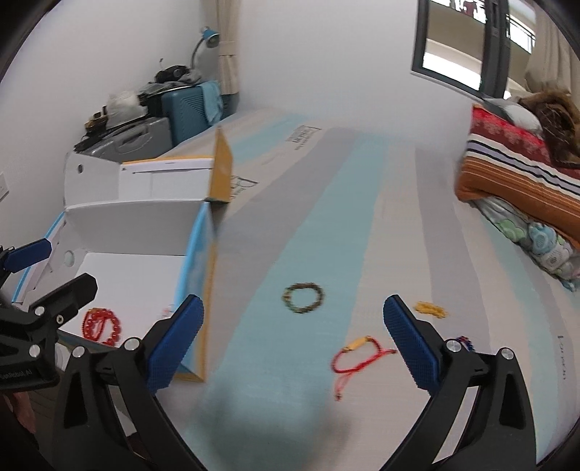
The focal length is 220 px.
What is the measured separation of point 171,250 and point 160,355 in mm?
350

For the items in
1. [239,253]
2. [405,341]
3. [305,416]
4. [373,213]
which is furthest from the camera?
[373,213]

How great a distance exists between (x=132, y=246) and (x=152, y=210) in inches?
4.35

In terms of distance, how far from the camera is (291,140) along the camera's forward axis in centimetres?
90.0

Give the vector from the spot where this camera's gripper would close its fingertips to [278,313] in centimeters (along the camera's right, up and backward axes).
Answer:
(-2.8, -7.6, -18.3)

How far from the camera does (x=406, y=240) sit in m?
0.481

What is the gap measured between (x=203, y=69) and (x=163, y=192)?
1.056 metres

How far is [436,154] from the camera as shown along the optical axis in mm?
940

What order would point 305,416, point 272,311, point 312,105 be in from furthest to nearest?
point 312,105 → point 272,311 → point 305,416

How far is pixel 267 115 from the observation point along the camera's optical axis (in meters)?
1.082

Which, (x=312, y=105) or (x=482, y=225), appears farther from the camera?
(x=312, y=105)

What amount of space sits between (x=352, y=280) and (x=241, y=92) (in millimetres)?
1291

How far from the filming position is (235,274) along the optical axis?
362 millimetres

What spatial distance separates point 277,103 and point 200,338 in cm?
125.0

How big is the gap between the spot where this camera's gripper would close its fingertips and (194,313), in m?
0.060

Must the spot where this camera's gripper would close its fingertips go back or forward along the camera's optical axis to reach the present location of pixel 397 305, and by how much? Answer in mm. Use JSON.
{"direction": "back", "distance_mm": 33}

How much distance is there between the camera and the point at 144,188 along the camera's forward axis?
1.600 feet

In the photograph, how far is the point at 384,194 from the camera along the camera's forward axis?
2.101 feet

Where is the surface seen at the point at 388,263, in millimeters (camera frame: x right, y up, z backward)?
(183, -53, -417)

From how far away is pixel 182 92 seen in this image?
0.808m

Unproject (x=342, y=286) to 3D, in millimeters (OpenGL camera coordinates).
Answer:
(77, -84, -361)

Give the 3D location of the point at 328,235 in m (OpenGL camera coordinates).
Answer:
(0.066, 0.002, -0.463)

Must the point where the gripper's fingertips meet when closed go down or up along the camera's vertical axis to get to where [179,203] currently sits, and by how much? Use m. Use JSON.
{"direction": "up", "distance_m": 0.086}

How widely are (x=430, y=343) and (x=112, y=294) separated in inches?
17.27

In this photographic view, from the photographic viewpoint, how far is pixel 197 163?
50.6 centimetres

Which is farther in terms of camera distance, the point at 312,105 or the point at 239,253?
the point at 312,105

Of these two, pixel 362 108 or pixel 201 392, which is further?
pixel 362 108
